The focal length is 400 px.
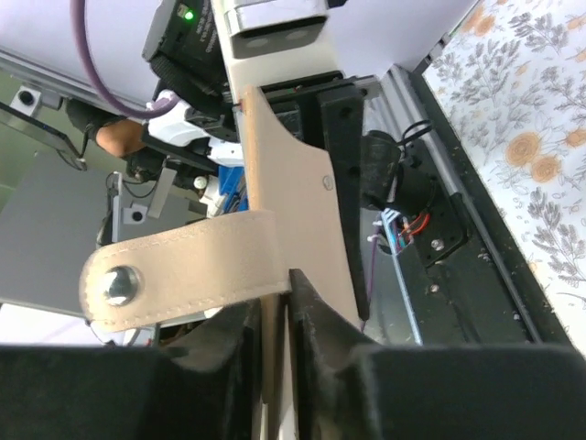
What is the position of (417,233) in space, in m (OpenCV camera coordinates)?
(0.167, 0.018, 0.541)

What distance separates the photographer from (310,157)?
175 millimetres

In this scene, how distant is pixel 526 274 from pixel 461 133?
21.6cm

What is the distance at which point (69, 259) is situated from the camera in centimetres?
206.0

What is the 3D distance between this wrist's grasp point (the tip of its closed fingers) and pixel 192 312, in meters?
0.056

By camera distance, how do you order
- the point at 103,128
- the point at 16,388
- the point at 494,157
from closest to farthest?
the point at 16,388
the point at 494,157
the point at 103,128

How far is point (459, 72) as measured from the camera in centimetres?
57.4

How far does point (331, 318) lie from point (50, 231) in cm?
240.5

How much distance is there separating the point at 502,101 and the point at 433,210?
0.154m

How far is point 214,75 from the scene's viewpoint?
0.252 m

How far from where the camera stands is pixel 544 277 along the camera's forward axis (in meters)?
0.381

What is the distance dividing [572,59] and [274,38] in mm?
396

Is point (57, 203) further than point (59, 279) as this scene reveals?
Yes

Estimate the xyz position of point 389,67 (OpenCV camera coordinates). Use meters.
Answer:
(0.179, -0.284, 0.744)

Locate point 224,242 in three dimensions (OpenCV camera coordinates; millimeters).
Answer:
(-18, 6, 102)

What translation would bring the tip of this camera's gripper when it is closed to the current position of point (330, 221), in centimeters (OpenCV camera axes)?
(2.3, -1.9, 3.8)

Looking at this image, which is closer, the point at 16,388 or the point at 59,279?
the point at 16,388

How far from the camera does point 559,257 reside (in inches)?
14.75

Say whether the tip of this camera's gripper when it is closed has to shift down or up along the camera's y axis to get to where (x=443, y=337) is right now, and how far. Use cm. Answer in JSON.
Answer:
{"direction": "down", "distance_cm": 11.4}

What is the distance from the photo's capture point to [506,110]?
48.0 cm

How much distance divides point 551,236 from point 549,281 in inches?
1.77

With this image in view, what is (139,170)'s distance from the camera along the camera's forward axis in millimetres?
829

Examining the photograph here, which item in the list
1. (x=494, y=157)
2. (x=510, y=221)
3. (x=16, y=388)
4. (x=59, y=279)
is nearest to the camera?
(x=16, y=388)

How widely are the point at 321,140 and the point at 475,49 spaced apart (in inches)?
18.33

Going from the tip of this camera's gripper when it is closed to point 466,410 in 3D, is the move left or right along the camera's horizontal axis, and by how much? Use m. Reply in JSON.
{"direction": "right", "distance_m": 0.022}

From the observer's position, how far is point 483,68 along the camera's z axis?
0.534 metres

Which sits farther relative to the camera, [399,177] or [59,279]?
[59,279]
